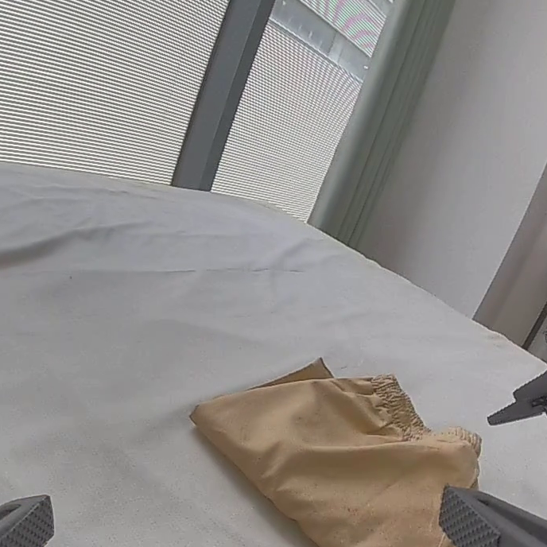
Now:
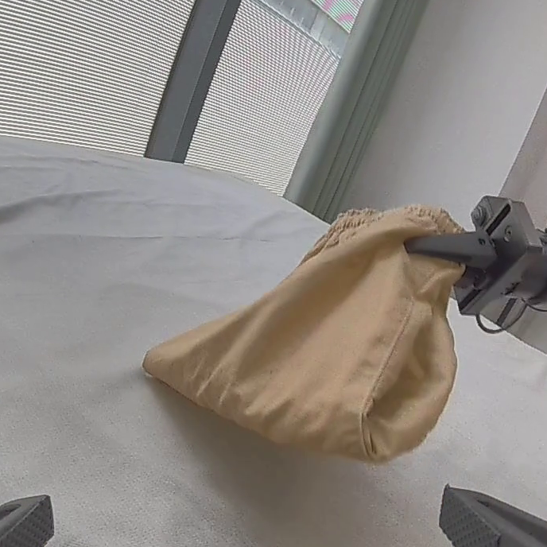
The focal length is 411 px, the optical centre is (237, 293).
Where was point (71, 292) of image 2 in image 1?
[110, 330]
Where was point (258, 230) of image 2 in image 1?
[287, 259]
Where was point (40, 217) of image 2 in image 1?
[75, 251]
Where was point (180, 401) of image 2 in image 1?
[222, 440]
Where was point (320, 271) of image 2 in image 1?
moved
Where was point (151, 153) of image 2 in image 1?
[178, 180]
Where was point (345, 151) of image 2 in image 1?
[369, 176]
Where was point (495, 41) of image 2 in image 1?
[516, 62]
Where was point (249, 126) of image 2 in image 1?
[274, 153]
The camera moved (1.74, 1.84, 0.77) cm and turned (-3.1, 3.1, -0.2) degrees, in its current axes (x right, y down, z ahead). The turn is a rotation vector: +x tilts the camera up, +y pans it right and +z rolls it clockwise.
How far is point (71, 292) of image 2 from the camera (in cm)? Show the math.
Match in image 1: (110, 330)
Lens distortion: too large to triangulate
Depth ≈ 45.0 cm
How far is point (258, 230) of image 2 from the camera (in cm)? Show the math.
Match in image 1: (287, 259)
Lens distortion: small
Corrected for the turn = (287, 259) rotated by (3.1, -3.1, 0.2) degrees = (265, 237)
Parallax in x = 265 − 258 = 7 px, too small to triangulate
Depth ≈ 100.2 cm
